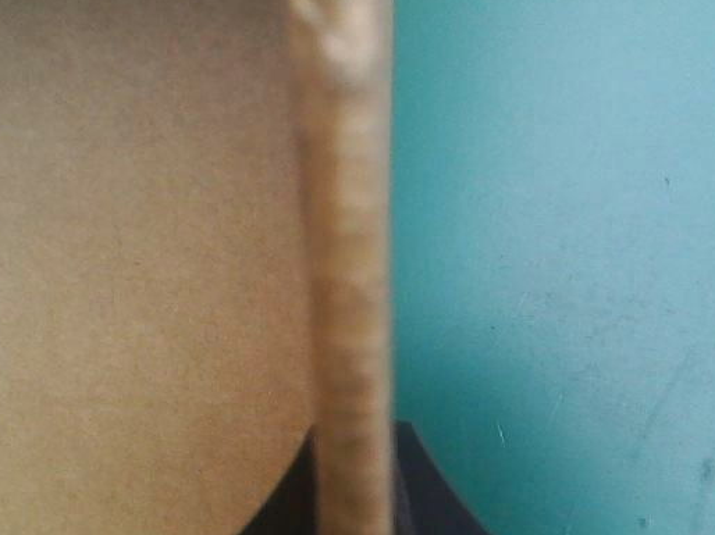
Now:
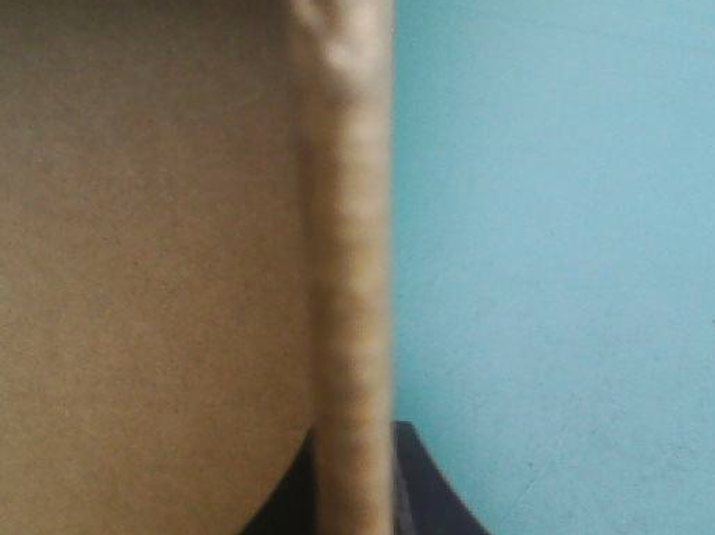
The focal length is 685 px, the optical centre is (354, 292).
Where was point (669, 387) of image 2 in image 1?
[623, 246]
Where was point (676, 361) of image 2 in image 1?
[630, 222]
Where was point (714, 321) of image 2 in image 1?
[667, 181]
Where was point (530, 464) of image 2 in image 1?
[495, 328]
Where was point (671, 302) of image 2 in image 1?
[626, 167]
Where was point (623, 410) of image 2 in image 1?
[580, 272]
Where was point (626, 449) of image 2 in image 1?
[582, 307]
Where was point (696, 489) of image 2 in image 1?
[647, 336]
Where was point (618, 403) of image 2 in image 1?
[575, 266]
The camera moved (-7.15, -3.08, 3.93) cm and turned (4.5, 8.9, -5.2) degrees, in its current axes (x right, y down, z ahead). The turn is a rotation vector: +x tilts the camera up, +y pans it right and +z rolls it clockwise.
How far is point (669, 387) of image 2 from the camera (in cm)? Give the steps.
Match in image 1: (623, 246)
Lens distortion: small
With the camera's turn undone = (623, 246) rotated by (-4.5, -8.9, 5.2) degrees = (507, 319)
Parallax in x = 507 - 669 = -162 px
Pixels from centre = 507 - 354 = 153 px
Depth = (focal length × move right - pixels from centre × move ahead) / parallax = (685 × (-7.15) - 153 × 3.93) / (-162) = (-4897.75 - 601.29) / (-162) = -5499.04 / (-162) = 33.9 cm
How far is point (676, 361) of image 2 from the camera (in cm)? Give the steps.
Match in image 1: (630, 222)
Lens distortion: small
With the camera's turn undone = (630, 222) rotated by (-4.5, -8.9, 5.2) degrees = (515, 297)
Parallax in x = 515 - 676 = -161 px
Pixels from centre = 515 - 354 = 161 px
Depth = (focal length × move right - pixels from centre × move ahead) / parallax = (685 × (-7.15) - 161 × 3.93) / (-161) = (-4897.75 - 632.73) / (-161) = -5530.48 / (-161) = 34.4 cm
